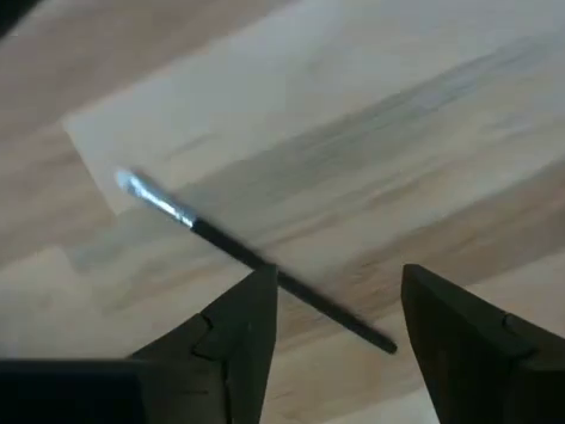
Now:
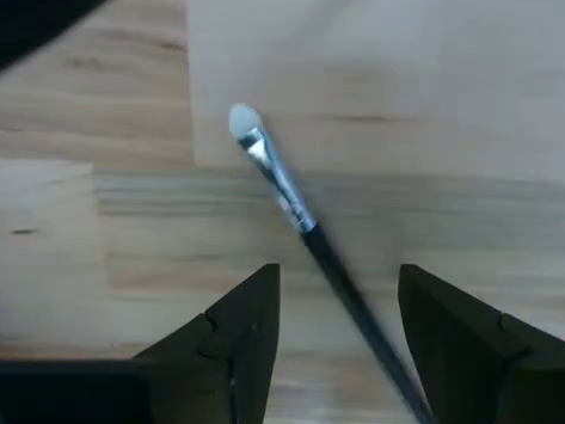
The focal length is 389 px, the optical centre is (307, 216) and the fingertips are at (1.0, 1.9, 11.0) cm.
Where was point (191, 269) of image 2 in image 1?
[153, 280]
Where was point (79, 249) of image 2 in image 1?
[78, 298]
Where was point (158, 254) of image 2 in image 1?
[126, 281]
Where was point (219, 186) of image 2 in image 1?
[135, 224]
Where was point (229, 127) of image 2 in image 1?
[119, 186]
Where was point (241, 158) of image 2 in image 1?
[138, 202]
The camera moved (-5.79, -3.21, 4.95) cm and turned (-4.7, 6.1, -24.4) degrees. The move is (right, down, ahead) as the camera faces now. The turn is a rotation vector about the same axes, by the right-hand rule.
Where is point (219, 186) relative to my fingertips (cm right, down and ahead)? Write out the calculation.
In image 1: (135, 224)
Lens distortion: small
With the camera's turn undone = (135, 224) rotated by (4.7, -6.1, 24.4) degrees = (102, 107)
Parallax in x = 102 - 219 = -117 px
Pixels from centre = 102 - 307 = -205 px
Depth = (focal length * move right - pixels from centre * move ahead) / parallax = (389 * (-5.79) - (-205) * 4.95) / (-117) = (-2252.31 - (-1014.75)) / (-117) = -1237.56 / (-117) = 10.6 cm
Right of the camera = (x - centre x) * depth / focal length = (219 - 307) * 10.6 / 389 = -2.4 cm
Down from the camera = (y - centre y) * depth / focal length = (186 - 216) * 10.6 / 389 = -0.8 cm
From the fingertips = (right, down, depth) - fingertips = (-2.4, -0.8, 10.6) - (1.0, 1.9, 11.0) = (-3.4, -2.7, -0.4) cm
Would closing now pinch that exact spot? no
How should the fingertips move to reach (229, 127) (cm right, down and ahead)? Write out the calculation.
In image 1: (119, 186)
Lens distortion: small
With the camera's turn undone = (119, 186) rotated by (4.7, -6.1, 24.4) degrees = (101, 62)
Parallax in x = 101 - 229 = -128 px
Pixels from centre = 101 - 307 = -206 px
Depth = (focal length * move right - pixels from centre * move ahead) / parallax = (389 * (-5.79) - (-206) * 4.95) / (-128) = (-2252.31 - (-1019.7)) / (-128) = -1232.61 / (-128) = 9.6 cm
Right of the camera = (x - centre x) * depth / focal length = (229 - 307) * 9.6 / 389 = -1.9 cm
Down from the camera = (y - centre y) * depth / focal length = (127 - 216) * 9.6 / 389 = -2.2 cm
From the fingertips = (right, down, depth) - fingertips = (-1.9, -2.2, 9.6) - (1.0, 1.9, 11.0) = (-2.9, -4.1, -1.4) cm
Would closing now pinch that exact spot? no
